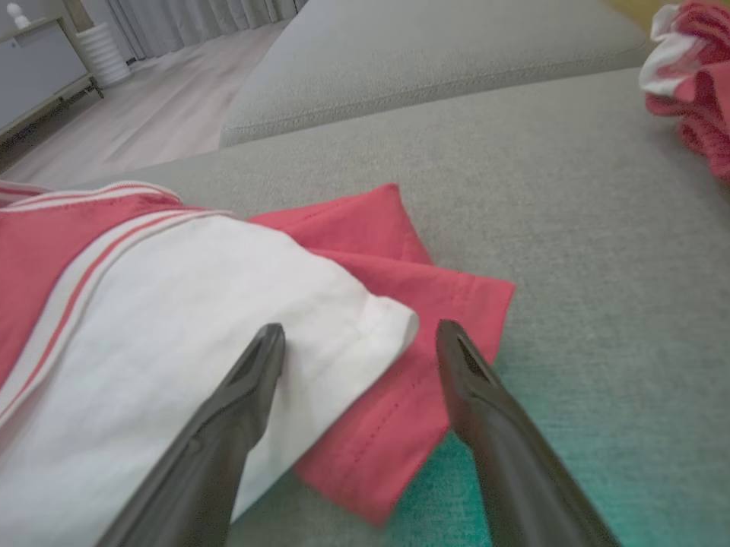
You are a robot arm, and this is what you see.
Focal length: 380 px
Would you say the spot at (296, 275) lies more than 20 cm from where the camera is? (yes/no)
no
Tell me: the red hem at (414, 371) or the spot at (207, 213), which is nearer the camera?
The red hem at (414, 371) is nearer.
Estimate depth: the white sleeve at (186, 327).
I'd say 12 cm.
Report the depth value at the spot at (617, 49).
Roughly 43 cm from the viewpoint.
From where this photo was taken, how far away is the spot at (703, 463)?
That's 9 cm.
